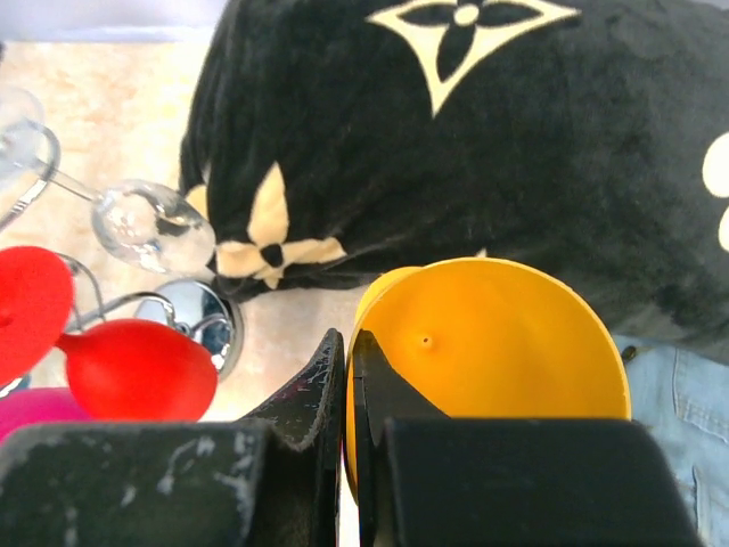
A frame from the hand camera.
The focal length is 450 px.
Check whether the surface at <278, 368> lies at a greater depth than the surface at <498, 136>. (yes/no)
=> Yes.
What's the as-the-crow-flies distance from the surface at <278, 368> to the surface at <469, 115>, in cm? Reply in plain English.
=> As the crow flies, the surface at <278, 368> to the surface at <469, 115> is 35.3 cm.
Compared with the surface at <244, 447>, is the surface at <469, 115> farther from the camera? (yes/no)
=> Yes.
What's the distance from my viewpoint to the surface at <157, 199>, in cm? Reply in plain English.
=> As far as I can tell, the surface at <157, 199> is 33.5 cm from the camera.
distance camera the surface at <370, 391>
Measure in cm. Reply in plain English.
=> The camera sees the surface at <370, 391> at a depth of 9.2 cm.
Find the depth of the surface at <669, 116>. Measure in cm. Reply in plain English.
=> The photo places the surface at <669, 116> at a depth of 32.2 cm.
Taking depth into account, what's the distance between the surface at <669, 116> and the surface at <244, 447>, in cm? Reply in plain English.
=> The real-world distance between the surface at <669, 116> and the surface at <244, 447> is approximately 39.2 cm.
